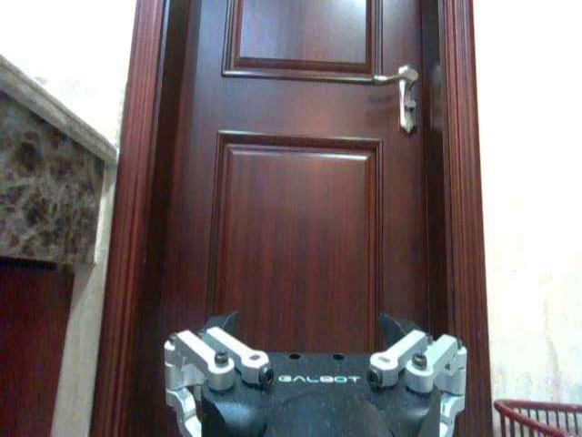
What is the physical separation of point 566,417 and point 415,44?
2.393 ft

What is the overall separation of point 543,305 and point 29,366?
1027 millimetres

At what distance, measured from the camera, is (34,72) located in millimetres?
704

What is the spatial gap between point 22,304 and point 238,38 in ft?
2.193

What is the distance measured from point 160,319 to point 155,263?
105 mm

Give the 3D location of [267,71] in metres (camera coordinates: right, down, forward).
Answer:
(-0.081, -0.308, 0.819)

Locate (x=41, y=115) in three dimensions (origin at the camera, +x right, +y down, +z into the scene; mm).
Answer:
(-405, -123, 464)

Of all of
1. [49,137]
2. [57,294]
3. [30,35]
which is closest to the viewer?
[49,137]

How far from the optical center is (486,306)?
617mm

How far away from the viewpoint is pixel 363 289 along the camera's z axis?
74.3 centimetres

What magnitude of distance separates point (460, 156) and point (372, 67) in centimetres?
30.4

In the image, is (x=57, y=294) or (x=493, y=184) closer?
(x=57, y=294)

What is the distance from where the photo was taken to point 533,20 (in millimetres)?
728

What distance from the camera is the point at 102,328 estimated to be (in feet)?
2.046

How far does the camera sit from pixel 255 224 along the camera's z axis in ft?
2.509

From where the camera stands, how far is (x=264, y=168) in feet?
2.573

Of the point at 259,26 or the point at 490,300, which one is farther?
the point at 259,26

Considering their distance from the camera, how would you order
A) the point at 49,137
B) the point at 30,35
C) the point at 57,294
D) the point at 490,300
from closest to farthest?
the point at 49,137 → the point at 57,294 → the point at 490,300 → the point at 30,35

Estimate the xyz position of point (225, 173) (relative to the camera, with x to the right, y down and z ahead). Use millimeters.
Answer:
(-190, -92, 782)

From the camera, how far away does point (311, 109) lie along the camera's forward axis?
805 millimetres

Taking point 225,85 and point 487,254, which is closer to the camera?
point 487,254

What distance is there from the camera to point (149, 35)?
2.328 feet

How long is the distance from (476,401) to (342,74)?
66.2 centimetres
